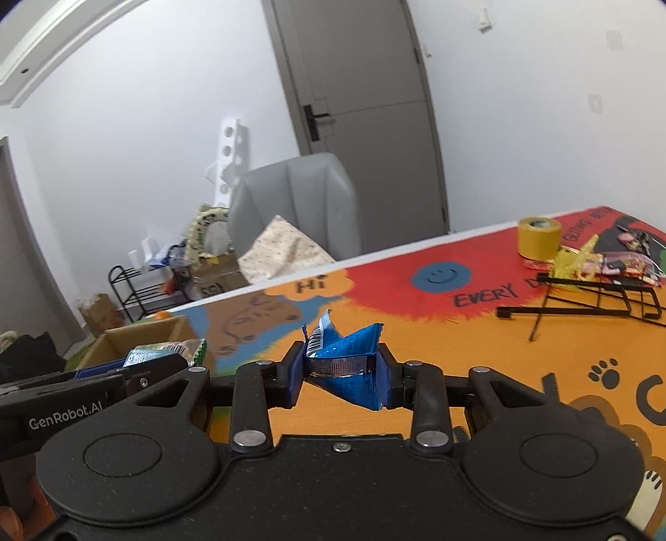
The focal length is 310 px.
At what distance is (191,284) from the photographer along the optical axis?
6.805 feet

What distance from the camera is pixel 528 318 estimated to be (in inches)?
13.15

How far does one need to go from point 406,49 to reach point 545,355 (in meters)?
1.944

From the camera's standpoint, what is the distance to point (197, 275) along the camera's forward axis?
1730 millimetres

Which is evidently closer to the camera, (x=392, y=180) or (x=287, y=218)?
(x=287, y=218)

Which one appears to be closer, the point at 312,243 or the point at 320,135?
the point at 312,243

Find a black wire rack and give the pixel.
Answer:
(590, 300)

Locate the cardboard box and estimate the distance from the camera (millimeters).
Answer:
(124, 341), 335 millimeters

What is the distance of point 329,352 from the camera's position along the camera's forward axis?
125 mm

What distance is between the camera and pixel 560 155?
750 millimetres

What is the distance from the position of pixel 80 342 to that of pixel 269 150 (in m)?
2.424

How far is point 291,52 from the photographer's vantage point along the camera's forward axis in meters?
1.503

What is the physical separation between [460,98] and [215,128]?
1.428 metres

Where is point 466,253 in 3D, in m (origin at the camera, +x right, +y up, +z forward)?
(0.215, 0.037, 0.510)

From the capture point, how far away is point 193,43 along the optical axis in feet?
4.556

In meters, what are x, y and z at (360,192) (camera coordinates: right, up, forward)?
(0.118, 0.524, 1.950)

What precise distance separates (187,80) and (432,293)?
6.478 feet

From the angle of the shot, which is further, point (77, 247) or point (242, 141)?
point (77, 247)

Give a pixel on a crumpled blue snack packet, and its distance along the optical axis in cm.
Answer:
(354,366), 12.1 cm

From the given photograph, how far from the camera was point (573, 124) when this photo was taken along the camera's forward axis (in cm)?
63.5
